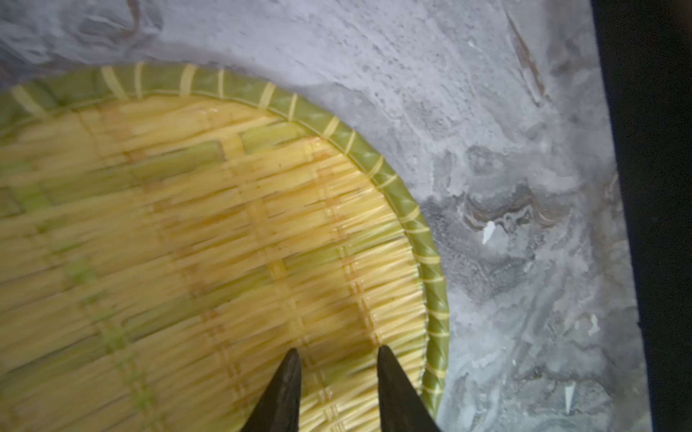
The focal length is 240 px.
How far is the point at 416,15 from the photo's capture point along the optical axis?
11.6 centimetres

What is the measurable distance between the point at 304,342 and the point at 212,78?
0.097 metres

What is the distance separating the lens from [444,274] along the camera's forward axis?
0.129 m

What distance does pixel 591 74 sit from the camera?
0.155 meters

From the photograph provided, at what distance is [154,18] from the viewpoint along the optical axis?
0.086 meters

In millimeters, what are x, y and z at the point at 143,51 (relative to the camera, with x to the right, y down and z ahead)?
(-69, -56, 85)

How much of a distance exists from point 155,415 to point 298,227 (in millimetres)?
81

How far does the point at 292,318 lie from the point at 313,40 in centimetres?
10.8

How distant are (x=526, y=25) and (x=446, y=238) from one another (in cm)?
12.4

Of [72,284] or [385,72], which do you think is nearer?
[72,284]

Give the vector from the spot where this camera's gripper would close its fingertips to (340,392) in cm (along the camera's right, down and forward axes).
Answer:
(0.1, 1.6, 0.8)

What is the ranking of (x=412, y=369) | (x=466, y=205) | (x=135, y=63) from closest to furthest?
1. (x=135, y=63)
2. (x=412, y=369)
3. (x=466, y=205)

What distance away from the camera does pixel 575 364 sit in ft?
0.542

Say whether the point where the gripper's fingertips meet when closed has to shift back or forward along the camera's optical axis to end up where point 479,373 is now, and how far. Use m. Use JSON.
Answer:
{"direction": "forward", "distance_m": 0.045}

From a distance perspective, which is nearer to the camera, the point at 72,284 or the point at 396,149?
the point at 72,284

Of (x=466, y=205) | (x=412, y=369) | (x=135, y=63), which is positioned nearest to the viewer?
(x=135, y=63)

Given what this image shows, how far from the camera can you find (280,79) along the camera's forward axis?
0.099 meters

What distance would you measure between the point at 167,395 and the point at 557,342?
0.218 metres

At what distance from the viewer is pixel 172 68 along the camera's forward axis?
80 millimetres

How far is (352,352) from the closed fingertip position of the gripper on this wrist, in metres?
0.010

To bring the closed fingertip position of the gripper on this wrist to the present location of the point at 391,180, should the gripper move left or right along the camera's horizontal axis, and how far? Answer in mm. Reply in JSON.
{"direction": "right", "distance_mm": 22}

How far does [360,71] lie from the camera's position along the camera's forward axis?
109 mm

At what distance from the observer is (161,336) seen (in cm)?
8.6

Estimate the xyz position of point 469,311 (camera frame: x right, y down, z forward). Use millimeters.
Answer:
(73, 46, 135)

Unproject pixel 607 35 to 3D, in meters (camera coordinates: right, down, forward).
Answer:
(0.129, -0.085, 0.117)

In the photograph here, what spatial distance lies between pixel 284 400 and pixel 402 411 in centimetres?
3.2
